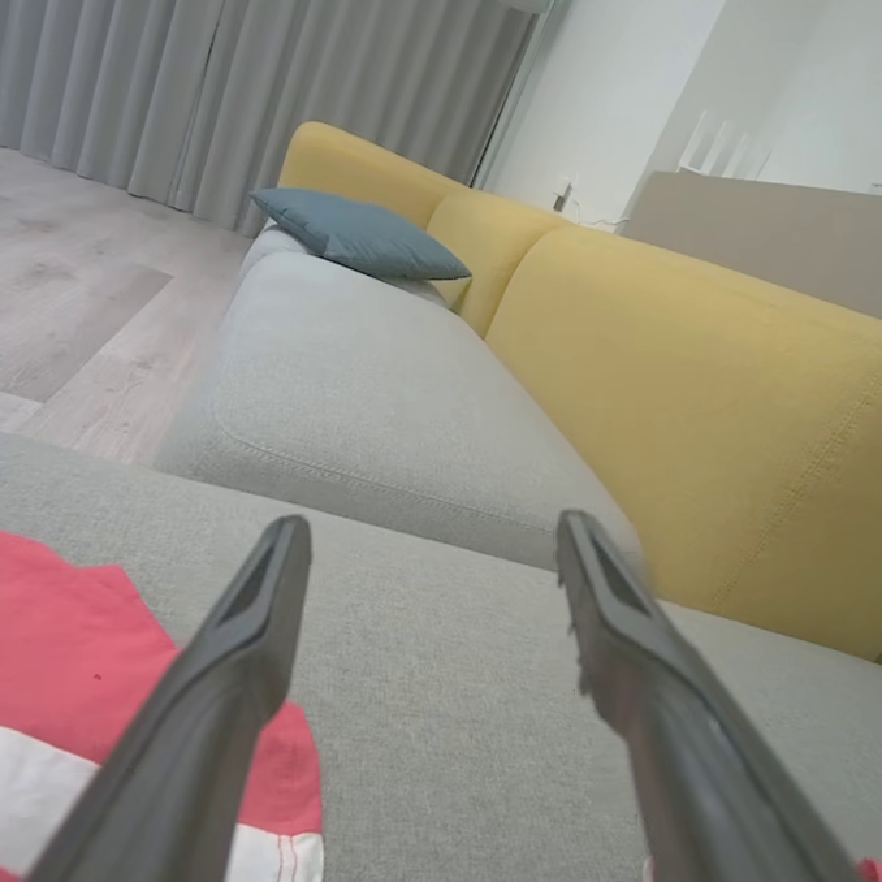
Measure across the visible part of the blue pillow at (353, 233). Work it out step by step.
Physical size ≈ 65.6 cm
Edges: (250, 195), (468, 275)
Size in the image = sqrt((468 - 250)^2 + (275 - 195)^2) = 232 px
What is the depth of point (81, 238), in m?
2.17
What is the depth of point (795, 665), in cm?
54.2
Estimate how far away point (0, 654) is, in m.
0.22
